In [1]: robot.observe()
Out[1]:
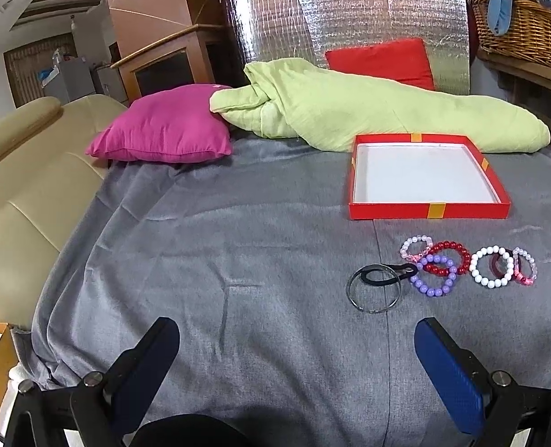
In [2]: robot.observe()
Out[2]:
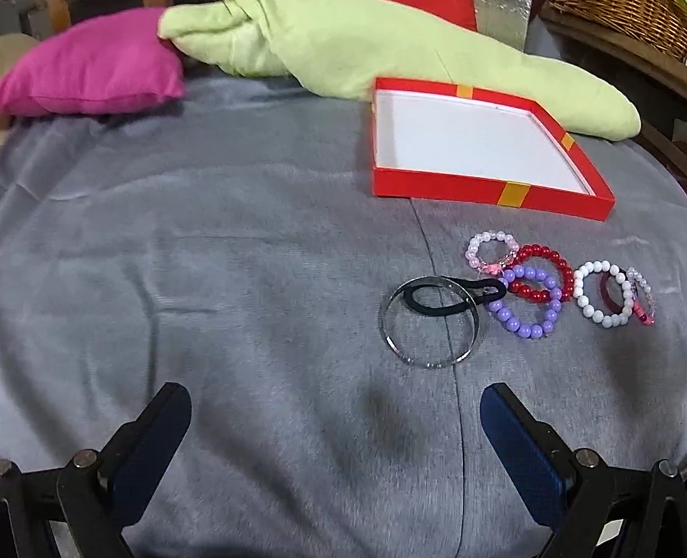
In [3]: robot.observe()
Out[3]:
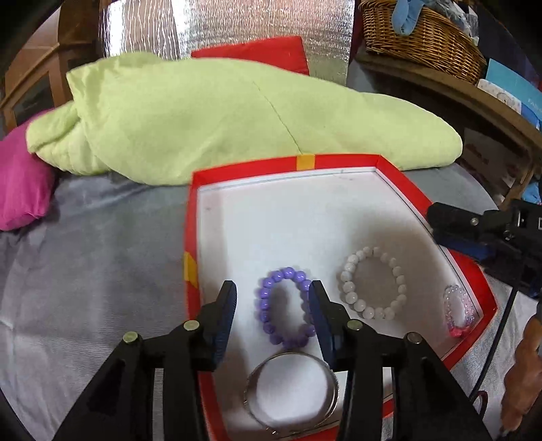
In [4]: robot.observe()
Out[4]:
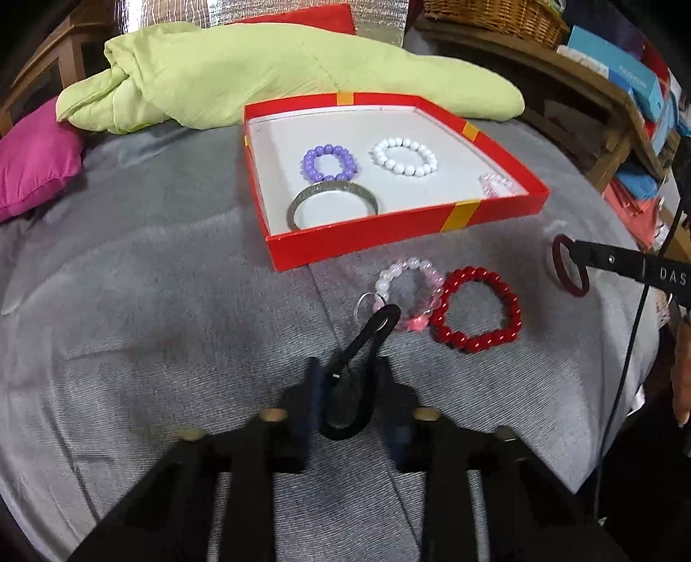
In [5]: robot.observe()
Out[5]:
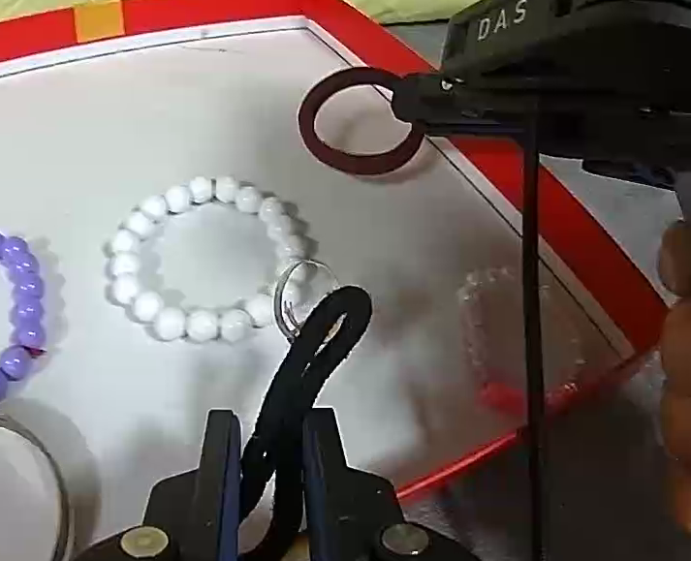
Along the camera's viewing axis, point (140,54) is 27.4 cm out.
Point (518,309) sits 19.6 cm from the camera.
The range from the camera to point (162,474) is 14.1 cm.
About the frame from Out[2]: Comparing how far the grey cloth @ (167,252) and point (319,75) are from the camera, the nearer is the grey cloth @ (167,252).
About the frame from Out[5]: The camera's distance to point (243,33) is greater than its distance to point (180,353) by 14.0 cm.
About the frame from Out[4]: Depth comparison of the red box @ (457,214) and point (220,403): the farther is the red box @ (457,214).
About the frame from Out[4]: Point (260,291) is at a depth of 15.1 cm.
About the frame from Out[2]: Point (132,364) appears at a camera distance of 19.1 cm.
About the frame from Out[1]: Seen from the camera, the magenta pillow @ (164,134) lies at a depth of 64.0 cm.
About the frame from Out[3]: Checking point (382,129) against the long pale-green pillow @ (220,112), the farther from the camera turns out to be point (382,129).
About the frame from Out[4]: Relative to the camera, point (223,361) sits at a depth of 12.6 cm.
